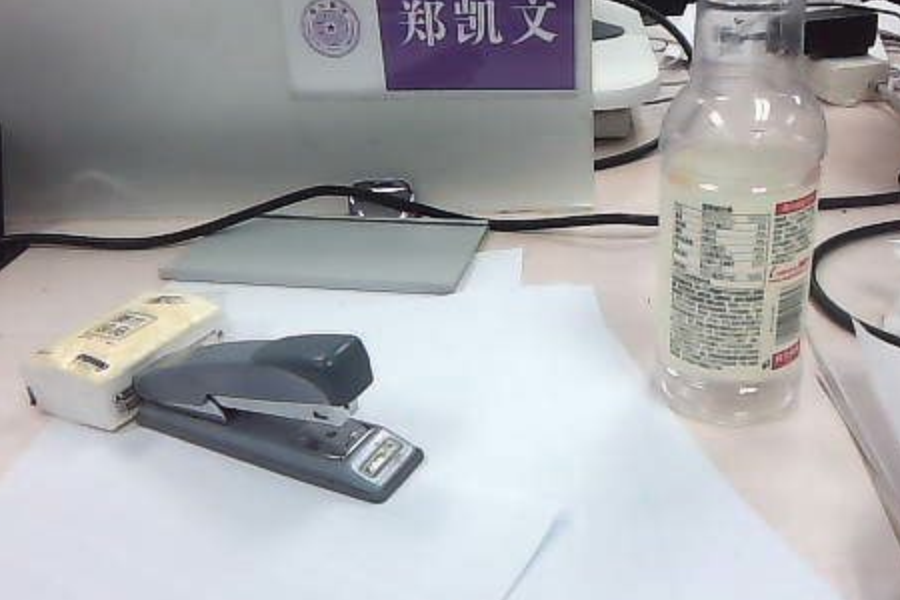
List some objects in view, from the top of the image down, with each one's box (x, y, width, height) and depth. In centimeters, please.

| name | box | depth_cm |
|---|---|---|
| gray flat trackpad | [160, 216, 326, 78] | 55.4 |
| yellow small box | [22, 290, 200, 140] | 40.2 |
| gray stapler | [134, 334, 290, 168] | 37.2 |

